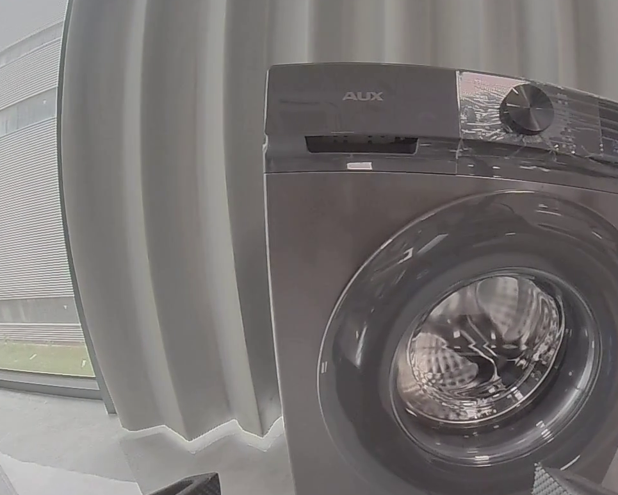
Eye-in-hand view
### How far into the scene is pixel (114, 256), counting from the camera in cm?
roughly 88.4 centimeters

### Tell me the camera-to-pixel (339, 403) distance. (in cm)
roughly 37.4 centimeters

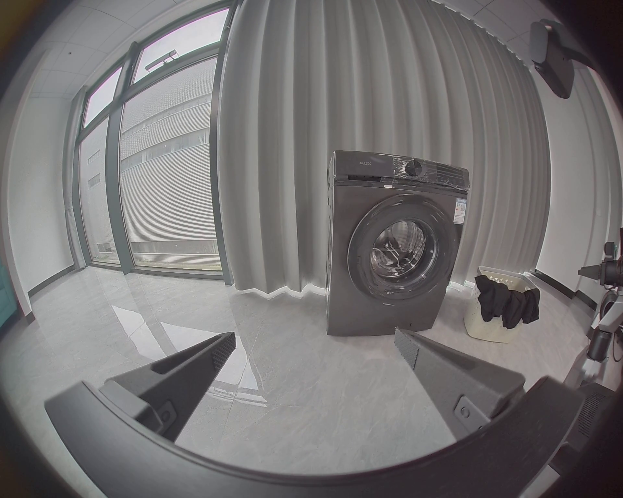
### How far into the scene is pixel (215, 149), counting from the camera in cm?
roughly 92.7 centimeters

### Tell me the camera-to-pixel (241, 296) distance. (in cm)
roughly 114.7 centimeters

